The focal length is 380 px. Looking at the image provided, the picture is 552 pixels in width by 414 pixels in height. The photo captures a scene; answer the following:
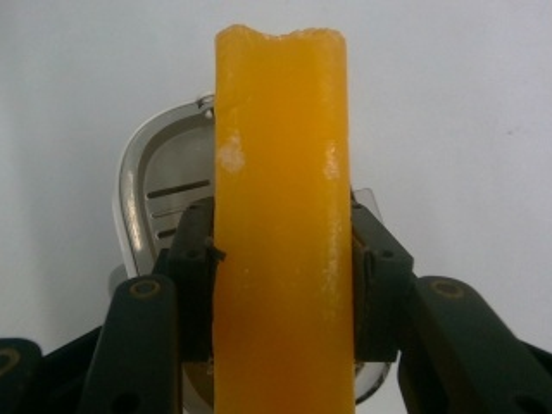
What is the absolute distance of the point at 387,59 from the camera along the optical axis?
211mm

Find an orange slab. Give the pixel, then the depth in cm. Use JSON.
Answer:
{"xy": [282, 130], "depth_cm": 8.2}

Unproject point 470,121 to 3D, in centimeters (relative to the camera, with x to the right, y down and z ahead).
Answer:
(10.4, -4.6, 21.3)

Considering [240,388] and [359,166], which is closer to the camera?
[240,388]

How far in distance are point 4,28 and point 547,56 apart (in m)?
0.298

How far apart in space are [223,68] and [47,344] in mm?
157

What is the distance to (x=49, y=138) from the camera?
0.178 m

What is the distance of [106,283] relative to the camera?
173 mm

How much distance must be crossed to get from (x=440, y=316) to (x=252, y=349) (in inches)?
1.46

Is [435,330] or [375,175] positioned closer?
[435,330]

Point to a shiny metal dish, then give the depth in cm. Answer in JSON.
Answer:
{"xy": [152, 173], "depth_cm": 12.7}

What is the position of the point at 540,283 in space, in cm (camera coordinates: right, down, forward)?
(13.6, 4.0, 20.6)

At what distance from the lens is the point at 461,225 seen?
204 millimetres

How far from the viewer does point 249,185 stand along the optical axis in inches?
3.20

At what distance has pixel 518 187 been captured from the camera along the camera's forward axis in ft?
0.694

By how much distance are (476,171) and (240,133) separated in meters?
0.171

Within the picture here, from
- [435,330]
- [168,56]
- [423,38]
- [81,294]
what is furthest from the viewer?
[423,38]

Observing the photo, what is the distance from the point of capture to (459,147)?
0.210m

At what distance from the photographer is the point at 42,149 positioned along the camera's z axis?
6.95 inches
